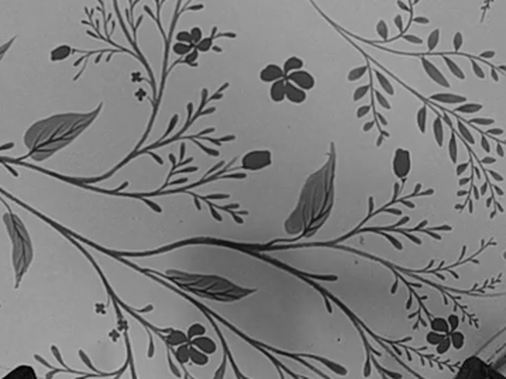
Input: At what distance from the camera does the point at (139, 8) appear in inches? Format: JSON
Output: {"estimate_in": 6.4}
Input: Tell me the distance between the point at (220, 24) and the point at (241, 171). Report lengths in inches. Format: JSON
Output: {"estimate_in": 2.1}
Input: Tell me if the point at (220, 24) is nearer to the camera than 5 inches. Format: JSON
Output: {"estimate": false}
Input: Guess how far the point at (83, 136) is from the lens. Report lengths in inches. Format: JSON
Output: {"estimate_in": 6.4}
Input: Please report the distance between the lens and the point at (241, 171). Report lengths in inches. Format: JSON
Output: {"estimate_in": 6.3}
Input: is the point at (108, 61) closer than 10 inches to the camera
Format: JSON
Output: {"estimate": true}
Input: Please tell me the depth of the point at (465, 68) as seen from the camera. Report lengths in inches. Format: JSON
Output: {"estimate_in": 6.3}
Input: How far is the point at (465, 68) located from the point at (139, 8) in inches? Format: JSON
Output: {"estimate_in": 4.8}
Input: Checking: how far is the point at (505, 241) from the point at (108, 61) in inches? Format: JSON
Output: {"estimate_in": 6.1}
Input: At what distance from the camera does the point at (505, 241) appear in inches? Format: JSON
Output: {"estimate_in": 6.1}
